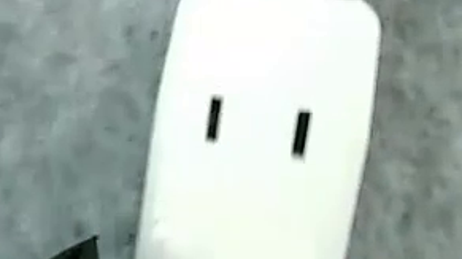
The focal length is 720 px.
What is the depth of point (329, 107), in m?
0.098
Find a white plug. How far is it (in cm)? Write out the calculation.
Location: (270, 70)
Edges: (147, 168), (356, 203)
Span in the image = √((356 - 147)² + (203 - 168)²) = 212 px
Real span ≈ 3.0 cm
Depth = focal length · real span / span in the image = 720 · 3.0 / 212 = 10.2 cm
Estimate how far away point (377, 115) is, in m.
0.113
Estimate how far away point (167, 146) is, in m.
0.103
